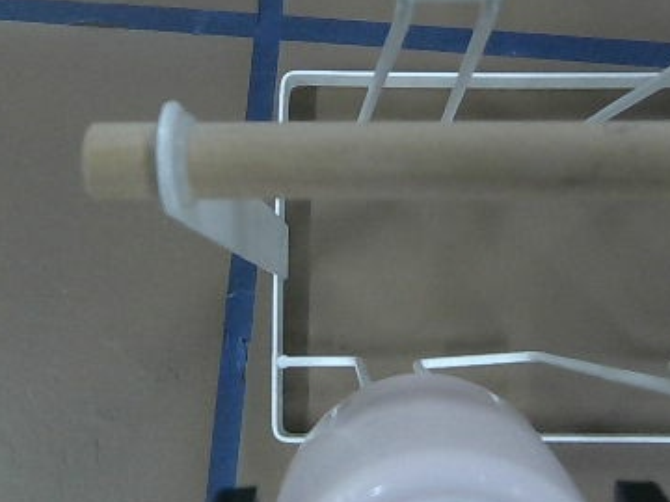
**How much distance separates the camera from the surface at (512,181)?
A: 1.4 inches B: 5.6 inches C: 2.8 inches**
B

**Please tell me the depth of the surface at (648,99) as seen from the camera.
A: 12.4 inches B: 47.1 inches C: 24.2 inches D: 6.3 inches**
A

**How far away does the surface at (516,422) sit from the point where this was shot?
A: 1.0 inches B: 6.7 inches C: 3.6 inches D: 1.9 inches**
B

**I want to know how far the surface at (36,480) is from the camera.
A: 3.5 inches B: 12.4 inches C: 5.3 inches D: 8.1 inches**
B

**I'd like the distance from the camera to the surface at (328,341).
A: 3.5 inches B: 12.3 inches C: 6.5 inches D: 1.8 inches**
B

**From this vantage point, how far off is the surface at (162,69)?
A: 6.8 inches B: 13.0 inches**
B

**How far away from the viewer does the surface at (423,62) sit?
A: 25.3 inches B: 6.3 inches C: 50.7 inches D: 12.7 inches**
D

